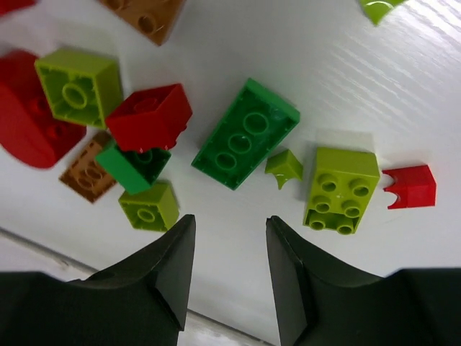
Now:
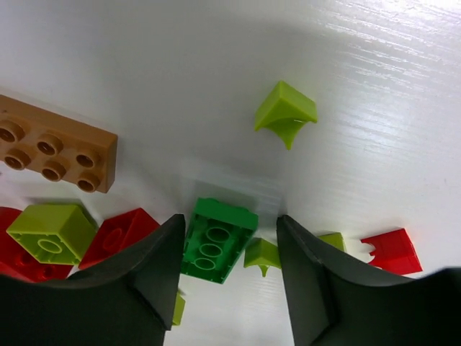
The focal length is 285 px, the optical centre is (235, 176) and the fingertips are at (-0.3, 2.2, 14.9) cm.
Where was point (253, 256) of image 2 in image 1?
[276, 164]
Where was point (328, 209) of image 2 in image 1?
[372, 124]
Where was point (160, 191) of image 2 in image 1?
[209, 65]
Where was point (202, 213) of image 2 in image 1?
[252, 89]
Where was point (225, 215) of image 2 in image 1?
[272, 100]
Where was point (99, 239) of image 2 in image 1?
[127, 105]
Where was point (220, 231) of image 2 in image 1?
[258, 121]
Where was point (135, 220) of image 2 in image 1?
[171, 94]
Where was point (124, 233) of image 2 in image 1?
[158, 103]
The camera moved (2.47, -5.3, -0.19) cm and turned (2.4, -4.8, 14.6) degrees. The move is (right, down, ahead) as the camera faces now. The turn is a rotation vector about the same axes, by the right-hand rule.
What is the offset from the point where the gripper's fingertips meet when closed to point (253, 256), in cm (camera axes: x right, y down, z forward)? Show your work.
Match in image 1: (276, 164)
Lens distortion: small
Without the rotation = (276, 164) rotated by (-2.4, 4.8, -14.6) degrees = (297, 163)
Shift in y = 163 - 256 = -93 px
Pixels from centre = 163 - 176 = -13 px
Depth = (focal length · move down - pixels from centre · move ahead) / shift = (285 · (-5.3) - (-13) · (-0.19)) / (-93) = (-1510.5 - 2.47) / (-93) = -1512.97 / (-93) = 16.3 cm
Right of the camera = (x - centre x) · depth / focal length = (253 - 235) · 16.3 / 285 = 1.0 cm
Down from the camera = (y - centre y) · depth / focal length = (256 - 176) · 16.3 / 285 = 4.6 cm
From the fingertips = (right, down, depth) - fingertips = (1.0, 4.6, 16.3) - (-0.3, 2.2, 14.9) = (1.3, 2.4, 1.4) cm
Is that point where the fingertips would close? no
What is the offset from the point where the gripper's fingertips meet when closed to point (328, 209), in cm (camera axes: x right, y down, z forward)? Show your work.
Match in image 1: (372, 124)
Lens distortion: small
Without the rotation = (372, 124) rotated by (-2.4, 4.8, -14.6) degrees = (384, 97)
Shift in y = 97 - 209 = -112 px
Pixels from centre = 97 - 176 = -79 px
Depth = (focal length · move down - pixels from centre · move ahead) / shift = (285 · (-5.3) - (-79) · (-0.19)) / (-112) = (-1510.5 - 15.01) / (-112) = -1525.51 / (-112) = 13.6 cm
Right of the camera = (x - centre x) · depth / focal length = (328 - 235) · 13.6 / 285 = 4.4 cm
Down from the camera = (y - centre y) · depth / focal length = (209 - 176) · 13.6 / 285 = 1.6 cm
From the fingertips = (right, down, depth) - fingertips = (4.4, 1.6, 13.6) - (-0.3, 2.2, 14.9) = (4.7, -0.6, -1.3) cm
Is that point where the fingertips would close? maybe
